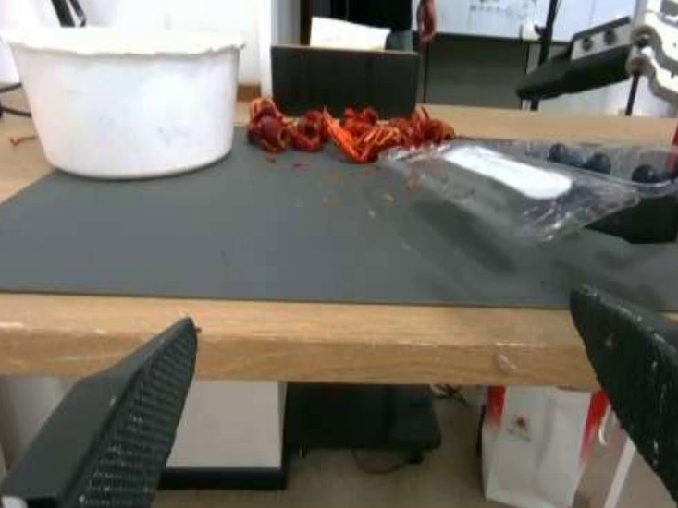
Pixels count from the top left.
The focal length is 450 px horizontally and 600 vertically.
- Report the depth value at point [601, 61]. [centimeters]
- ~22.0 cm
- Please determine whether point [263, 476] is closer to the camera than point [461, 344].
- Nope
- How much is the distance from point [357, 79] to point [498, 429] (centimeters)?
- ~75.3 cm
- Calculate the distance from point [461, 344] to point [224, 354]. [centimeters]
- ~12.8 cm
